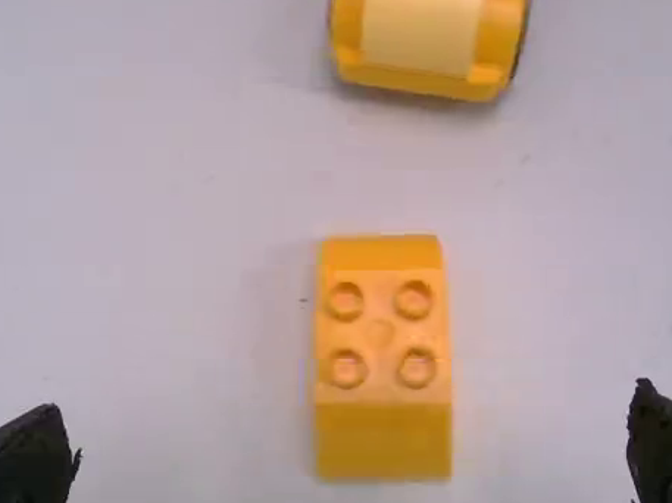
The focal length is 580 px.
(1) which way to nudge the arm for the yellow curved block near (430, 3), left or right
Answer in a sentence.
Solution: Relative to the end effector, the yellow curved block near (430, 3) falls on the right.
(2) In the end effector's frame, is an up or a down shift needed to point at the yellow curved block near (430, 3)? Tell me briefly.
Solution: It's up in the gripper's frame.
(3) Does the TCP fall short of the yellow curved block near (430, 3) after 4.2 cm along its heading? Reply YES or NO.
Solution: YES
